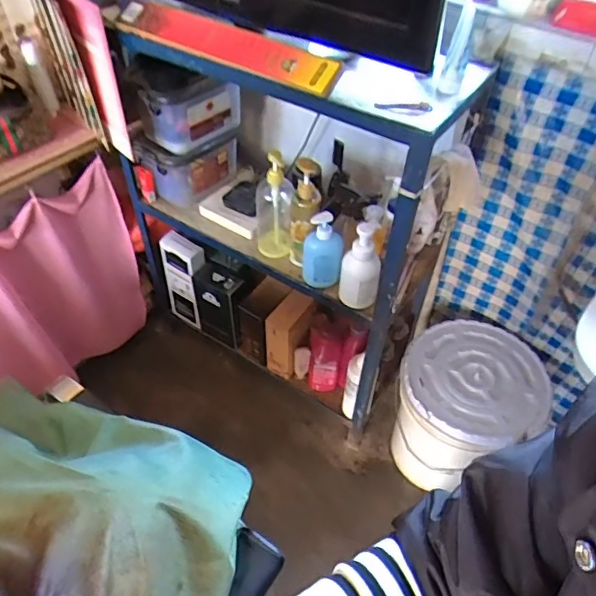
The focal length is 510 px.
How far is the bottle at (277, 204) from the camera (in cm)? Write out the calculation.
Edges: (278, 151), (270, 258)
Real size ~ 25.0 cm
Apparent size = sqrt((278 - 270)**2 + (258 - 151)**2) = 107 px
Depth = focal length * real size / apparent size = 510 * 25.0 / 107 = 119.2 cm
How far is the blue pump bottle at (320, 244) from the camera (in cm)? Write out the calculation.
Edges: (326, 210), (320, 288)
Real size ~ 17.2 cm
Apparent size = sqrt((326 - 320)**2 + (288 - 210)**2) = 78 px
Depth = focal length * real size / apparent size = 510 * 17.2 / 78 = 112.5 cm
